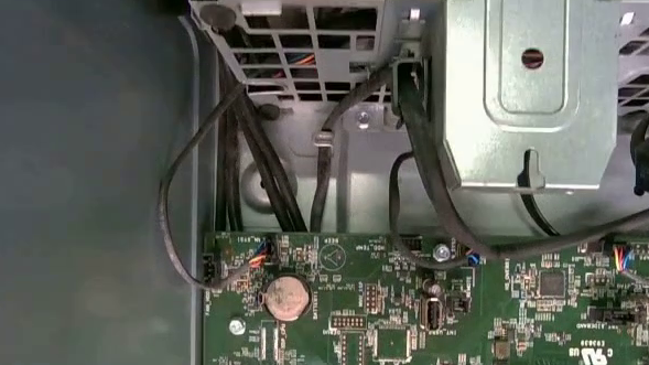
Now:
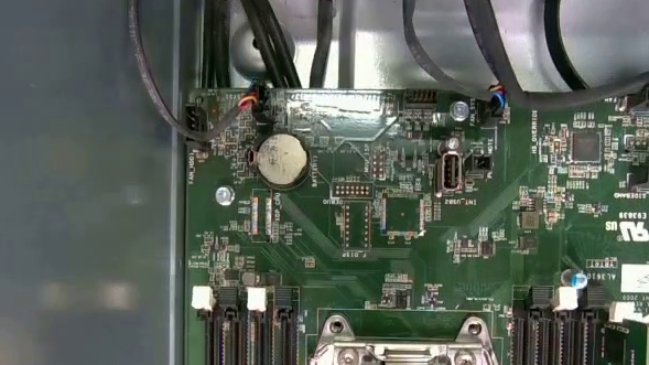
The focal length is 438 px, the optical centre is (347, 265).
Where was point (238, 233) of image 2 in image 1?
[249, 358]
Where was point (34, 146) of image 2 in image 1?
out of view
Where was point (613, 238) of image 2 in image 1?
[575, 363]
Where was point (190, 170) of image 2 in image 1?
[206, 303]
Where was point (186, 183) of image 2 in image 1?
[203, 315]
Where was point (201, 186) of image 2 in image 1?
[216, 318]
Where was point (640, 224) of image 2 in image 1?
[599, 350]
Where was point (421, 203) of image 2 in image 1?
[408, 333]
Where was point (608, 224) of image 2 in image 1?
[571, 350]
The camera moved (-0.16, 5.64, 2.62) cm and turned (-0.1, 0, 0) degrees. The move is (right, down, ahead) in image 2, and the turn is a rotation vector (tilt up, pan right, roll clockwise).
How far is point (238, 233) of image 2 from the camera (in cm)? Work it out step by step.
Same point in image 1: (249, 358)
Lens distortion: small
With the camera's turn undone = (249, 358) rotated by (0.1, 0, 0) degrees = (249, 357)
Disparity in y = 357 - 233 = 124 px
Pixels from centre = 357 - 265 = 92 px
Depth = (focal length * move down - pixels from centre * move ahead) / disparity = (438 * 5.64 - 92 * 2.62) / 124 = (2470.32 - 241.04) / 124 = 2229.28 / 124 = 18.0 cm
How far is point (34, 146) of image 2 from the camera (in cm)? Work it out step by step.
Same point in image 1: out of view, so can't triangulate
Depth by eye ≈ 9.7 cm
